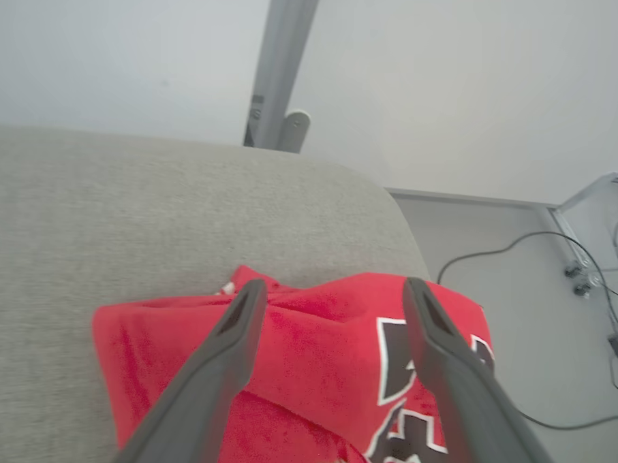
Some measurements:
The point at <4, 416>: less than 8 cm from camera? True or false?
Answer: false
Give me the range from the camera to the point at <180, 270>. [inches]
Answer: 10.2 in
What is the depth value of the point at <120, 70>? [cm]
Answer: 39.2 cm
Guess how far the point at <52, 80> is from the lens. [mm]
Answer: 382 mm
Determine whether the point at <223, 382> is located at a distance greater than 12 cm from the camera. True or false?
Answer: false
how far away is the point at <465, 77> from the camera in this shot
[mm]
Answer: 586 mm
